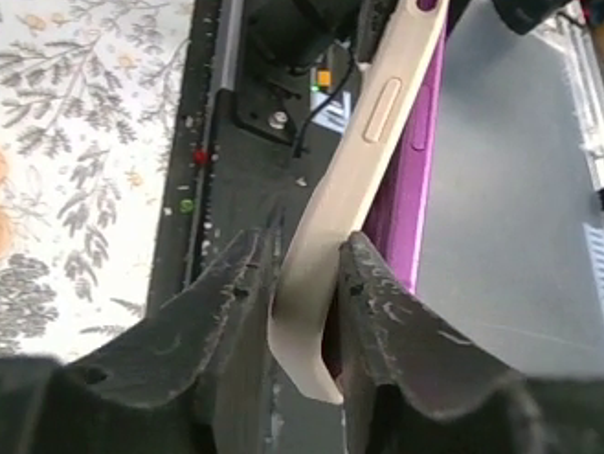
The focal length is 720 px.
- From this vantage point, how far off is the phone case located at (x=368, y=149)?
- About 15.6 centimetres from the camera.
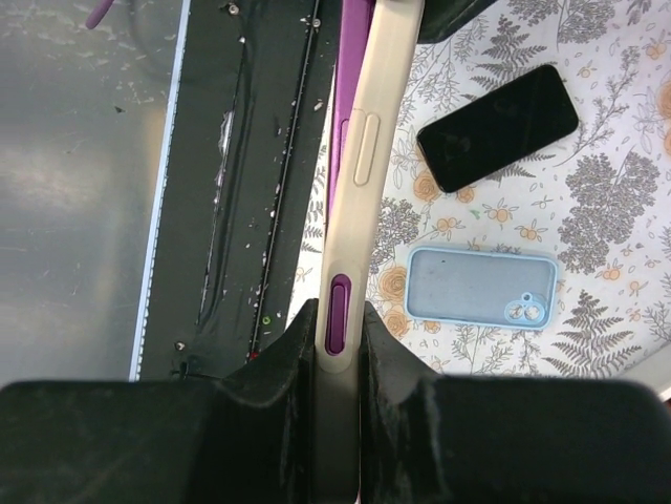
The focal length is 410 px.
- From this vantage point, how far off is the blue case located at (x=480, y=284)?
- About 42.5 centimetres from the camera.
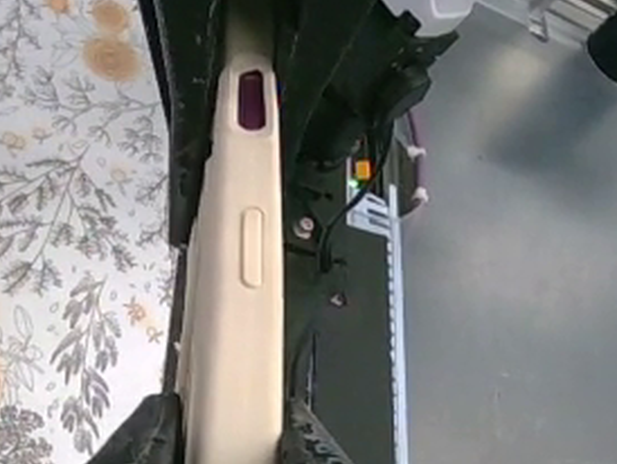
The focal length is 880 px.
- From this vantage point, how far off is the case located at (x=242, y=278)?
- About 14.1 centimetres from the camera.
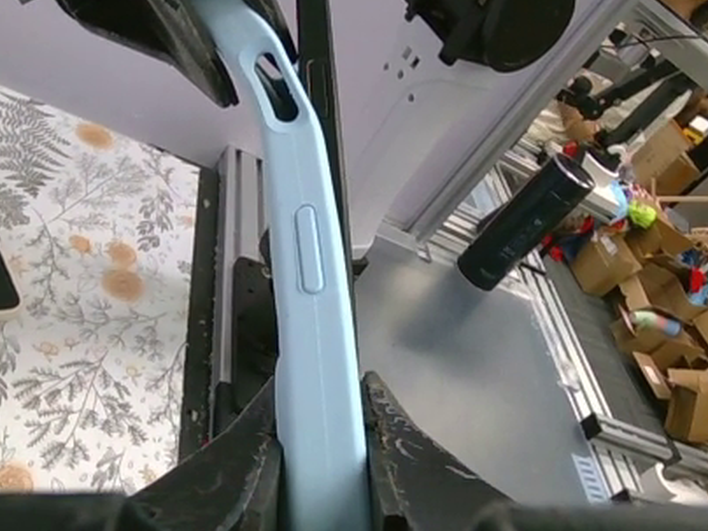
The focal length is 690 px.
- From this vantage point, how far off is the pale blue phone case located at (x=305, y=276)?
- About 11.5 centimetres from the camera.
